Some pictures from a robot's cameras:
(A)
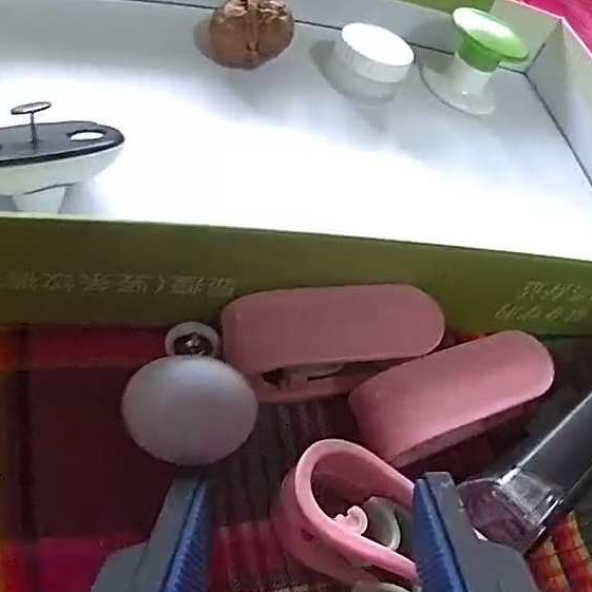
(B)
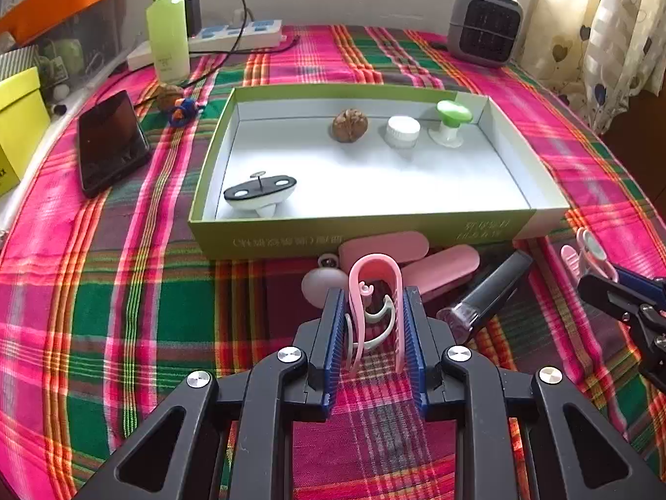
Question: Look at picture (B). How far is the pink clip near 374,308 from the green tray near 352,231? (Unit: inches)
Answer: 2.0 in or so.

